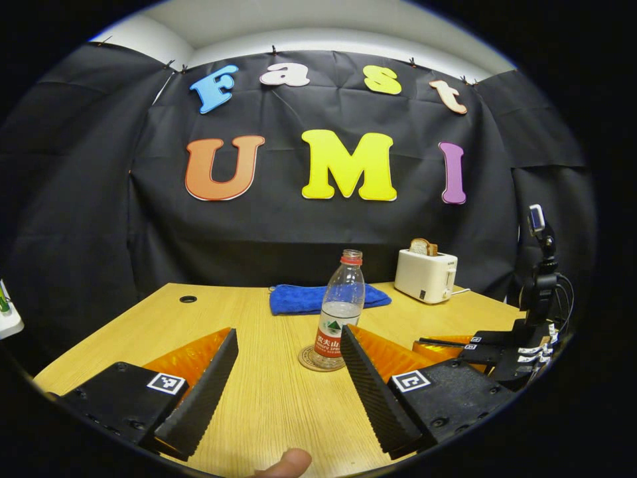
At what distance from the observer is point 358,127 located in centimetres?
68.4

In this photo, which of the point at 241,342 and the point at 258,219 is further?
the point at 258,219

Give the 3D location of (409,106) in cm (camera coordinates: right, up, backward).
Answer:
(42.1, 65.2, -69.7)

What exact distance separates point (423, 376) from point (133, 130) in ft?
3.39

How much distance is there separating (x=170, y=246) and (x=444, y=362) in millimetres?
808

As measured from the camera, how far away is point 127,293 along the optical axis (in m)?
0.51

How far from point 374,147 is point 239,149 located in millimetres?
482

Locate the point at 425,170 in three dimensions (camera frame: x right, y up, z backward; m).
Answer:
(0.420, 0.295, -0.709)

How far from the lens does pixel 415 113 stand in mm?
700

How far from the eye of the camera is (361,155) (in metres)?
0.69

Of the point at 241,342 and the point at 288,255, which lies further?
the point at 288,255

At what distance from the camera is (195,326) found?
362mm

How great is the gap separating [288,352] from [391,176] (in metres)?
0.69

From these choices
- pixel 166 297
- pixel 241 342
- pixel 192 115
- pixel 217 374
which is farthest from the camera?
pixel 192 115

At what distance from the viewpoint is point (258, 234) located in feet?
2.14

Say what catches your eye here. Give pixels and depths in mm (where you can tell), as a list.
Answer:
- water bottle [339, 317]
- table [267, 411]
- coaster [308, 363]: 289 mm

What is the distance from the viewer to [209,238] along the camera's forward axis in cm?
63.3

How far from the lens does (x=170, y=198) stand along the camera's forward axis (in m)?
0.60
